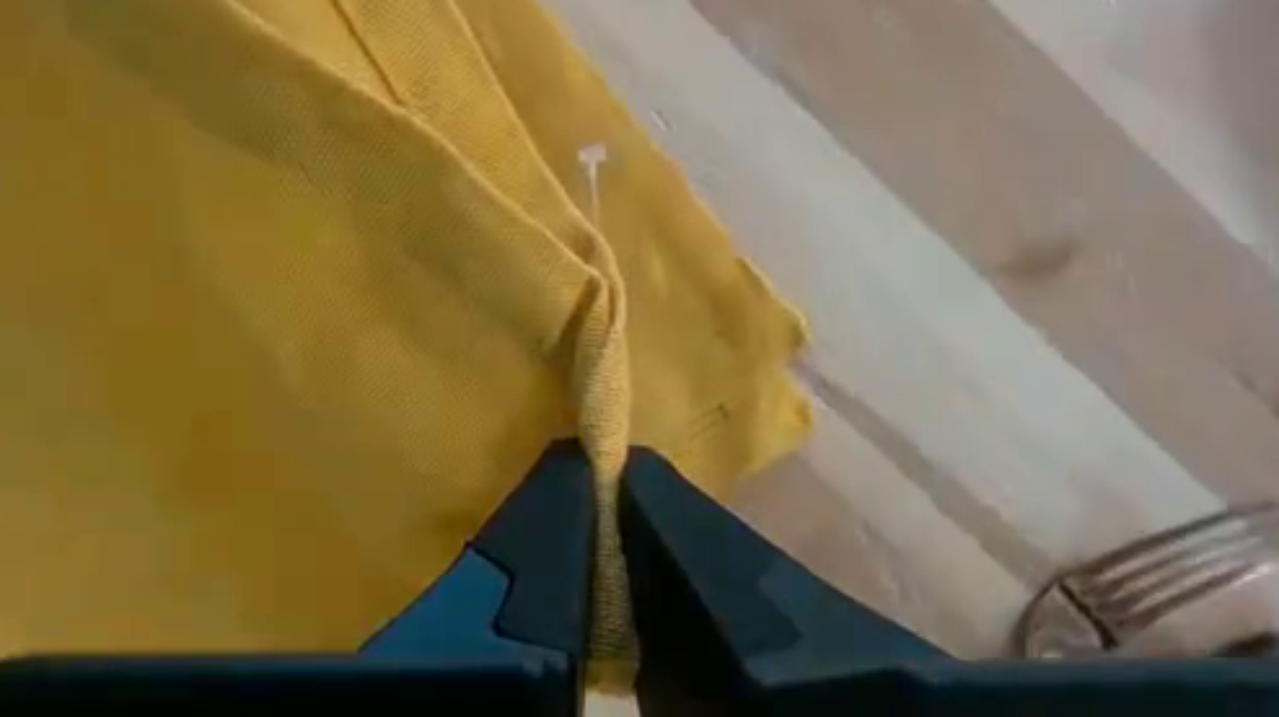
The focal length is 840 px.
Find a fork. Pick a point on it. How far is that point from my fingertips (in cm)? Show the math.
Where the fingertips would meet: pixel (601, 481), depth ≈ 10.9 cm
Fork: pixel (1200, 557), depth ≈ 19.2 cm
Forward = object depth − fingertip depth = 19.2 − 10.9 = 8.3 cm
Right of the fingertips ≈ 14.7 cm
Down from the fingertips ≈ 3.2 cm
Straight-line distance = √(forward² + right² + down²) = √(8.3² + 14.7² + 3.2²) = 17.2 cm
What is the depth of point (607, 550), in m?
0.091
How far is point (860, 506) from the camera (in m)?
0.190
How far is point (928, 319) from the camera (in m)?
0.185
